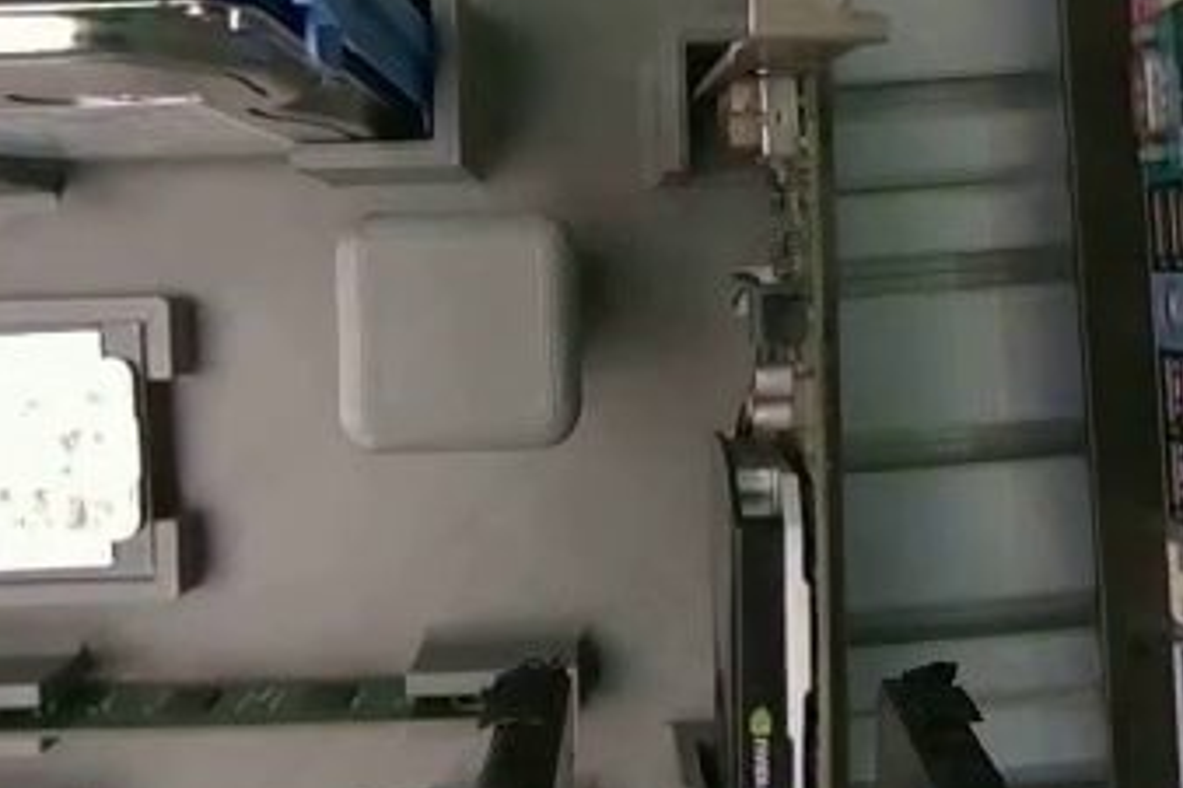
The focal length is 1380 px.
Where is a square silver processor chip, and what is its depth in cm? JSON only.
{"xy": [33, 425], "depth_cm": 28.8}
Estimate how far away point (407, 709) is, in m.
0.285
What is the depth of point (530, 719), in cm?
13.3
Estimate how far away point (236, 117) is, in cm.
22.2
